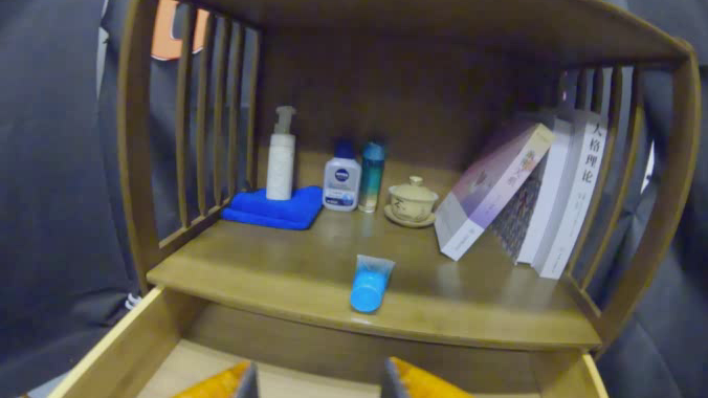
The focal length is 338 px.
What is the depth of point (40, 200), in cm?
76.3
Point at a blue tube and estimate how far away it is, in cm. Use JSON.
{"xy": [370, 283], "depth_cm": 31.2}
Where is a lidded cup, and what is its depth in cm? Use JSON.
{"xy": [412, 200], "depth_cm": 50.1}
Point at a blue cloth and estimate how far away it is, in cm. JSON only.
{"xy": [275, 208], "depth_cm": 49.7}
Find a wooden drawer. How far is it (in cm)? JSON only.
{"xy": [123, 354], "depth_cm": 27.6}
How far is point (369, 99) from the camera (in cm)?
52.8
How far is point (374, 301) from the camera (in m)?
0.31
